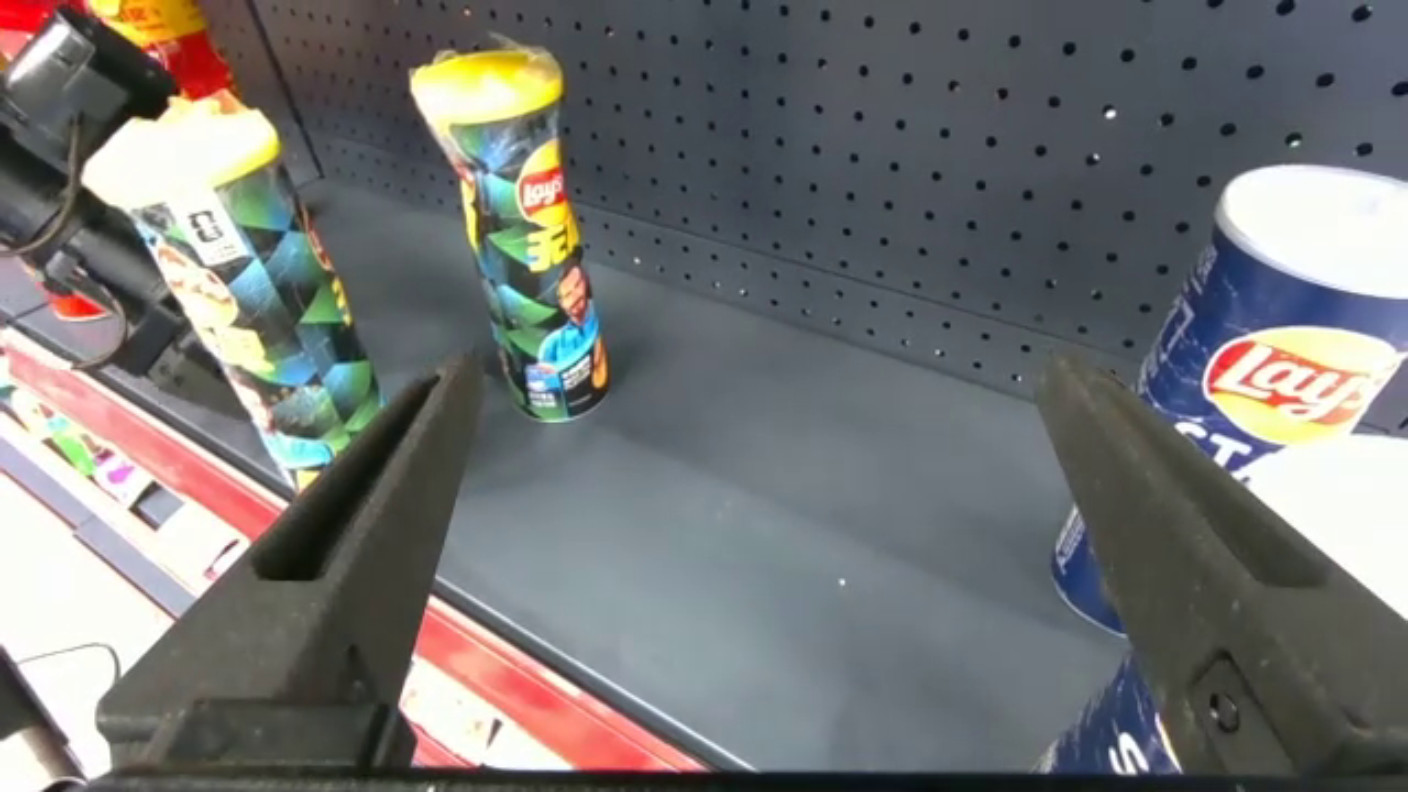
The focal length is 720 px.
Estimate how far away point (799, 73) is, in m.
0.408
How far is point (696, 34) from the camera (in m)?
0.427
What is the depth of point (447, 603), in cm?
36.2
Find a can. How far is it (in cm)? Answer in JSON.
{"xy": [487, 95], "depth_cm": 31.7}
